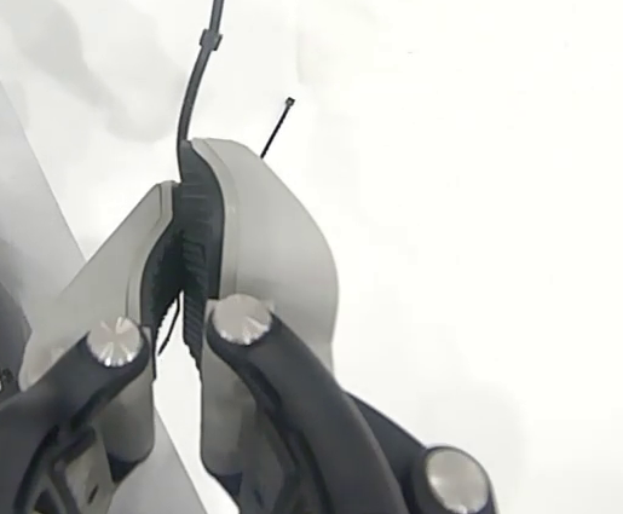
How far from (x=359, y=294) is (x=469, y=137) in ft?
0.387

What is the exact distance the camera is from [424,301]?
0.369 m

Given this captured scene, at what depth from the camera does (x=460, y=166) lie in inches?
14.91

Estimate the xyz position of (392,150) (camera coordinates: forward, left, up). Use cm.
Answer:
(37.0, -5.2, 6.5)

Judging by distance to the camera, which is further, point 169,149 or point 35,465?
point 169,149

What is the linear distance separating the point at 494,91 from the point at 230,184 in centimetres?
31.6

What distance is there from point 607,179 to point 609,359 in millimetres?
106

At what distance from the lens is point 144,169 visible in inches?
13.19

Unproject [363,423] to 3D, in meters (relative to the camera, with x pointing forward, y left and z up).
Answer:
(0.081, -0.007, -0.021)

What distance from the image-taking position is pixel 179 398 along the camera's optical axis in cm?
33.4

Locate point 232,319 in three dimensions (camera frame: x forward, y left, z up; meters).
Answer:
(0.091, 0.011, -0.010)

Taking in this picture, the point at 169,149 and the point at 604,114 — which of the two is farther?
the point at 604,114

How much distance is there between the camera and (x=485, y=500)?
79 millimetres

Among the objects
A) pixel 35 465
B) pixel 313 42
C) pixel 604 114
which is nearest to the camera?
pixel 35 465

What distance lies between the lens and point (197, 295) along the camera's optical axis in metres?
0.122

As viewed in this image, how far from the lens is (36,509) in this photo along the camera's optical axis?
0.220 ft

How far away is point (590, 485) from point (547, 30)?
0.884 ft

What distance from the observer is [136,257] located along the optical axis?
102mm

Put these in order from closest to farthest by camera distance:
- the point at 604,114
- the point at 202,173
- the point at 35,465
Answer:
the point at 35,465
the point at 202,173
the point at 604,114

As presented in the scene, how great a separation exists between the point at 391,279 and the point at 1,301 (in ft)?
2.449

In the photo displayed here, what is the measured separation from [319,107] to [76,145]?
150 mm

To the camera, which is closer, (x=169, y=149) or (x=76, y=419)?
(x=76, y=419)

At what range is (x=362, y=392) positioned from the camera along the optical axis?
359 millimetres
